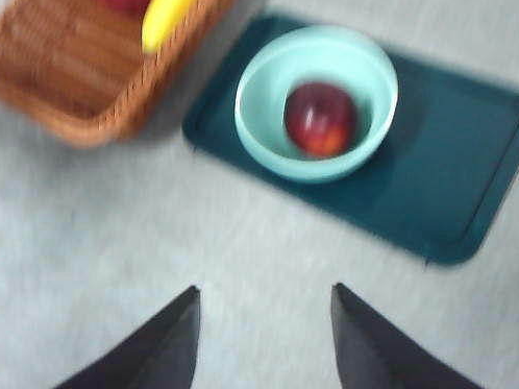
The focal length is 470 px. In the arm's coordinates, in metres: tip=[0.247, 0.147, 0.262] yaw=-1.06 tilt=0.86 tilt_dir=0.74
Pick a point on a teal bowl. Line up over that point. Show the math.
Teal bowl: pixel (262, 136)
Spot straight below the gripper: (346, 374)
Error right in the picture ≈ -0.051 m
Error up in the picture ≈ 0.177 m
Picture right, in the arm's axes = (cos(yaw), sin(yaw)) = (cos(-1.06), sin(-1.06)) = (0.489, -0.872)
Picture up, in the arm's axes = (-sin(yaw), cos(yaw)) = (0.872, 0.489)
Move = error right × picture right + error up × picture up = -0.051 × (0.489, -0.872) + 0.177 × (0.872, 0.489) = (0.129, 0.131) m
Goal = tip + move = (0.247, 0.147) + (0.129, 0.131) = (0.376, 0.278) m
Length of the move = √(0.129² + 0.131²) = 0.184 m
Lined up already (within 0.02 m)? 0.184 ≥ 0.02, so no
